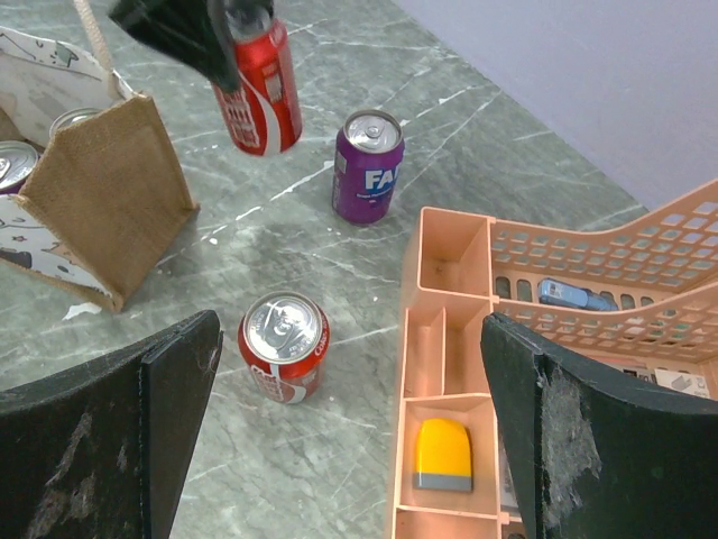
### Depth reading at the red aluminium Coke can seen at (259, 94) in cm? Roughly is fine.
33 centimeters

### The boxy brown canvas bag seen at (113, 191) — depth in cm? Roughly is fine.
37 centimeters

### does the point at (29, 475) exceed 3 centimeters in distance from the camera
True or false?
True

### How far into the scene is the point at (517, 261), counting from the camera in cm? Roughly is fine.
46 centimeters

